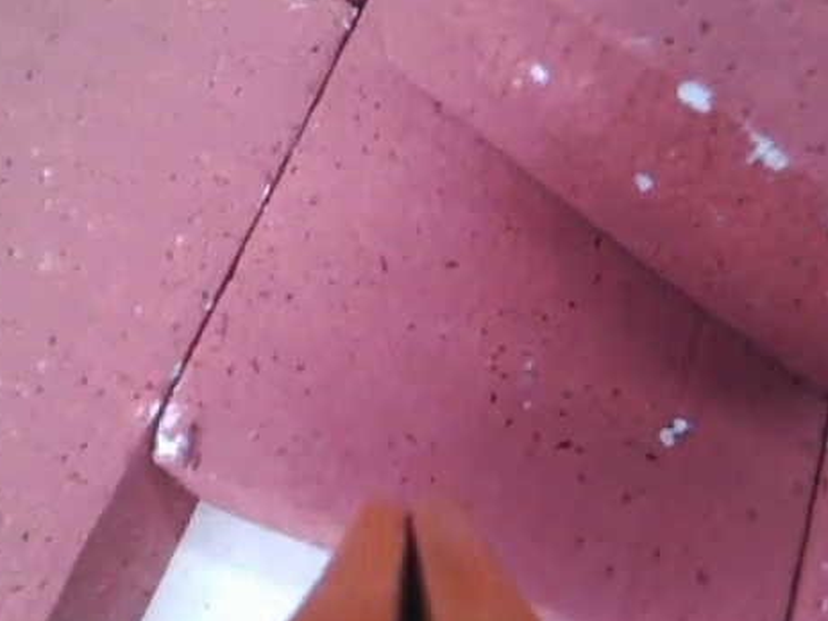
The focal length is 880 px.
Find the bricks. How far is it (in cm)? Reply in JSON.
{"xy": [474, 333], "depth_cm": 17.5}
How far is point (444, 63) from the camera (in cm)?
17.8
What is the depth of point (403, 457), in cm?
16.6
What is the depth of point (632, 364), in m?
0.172
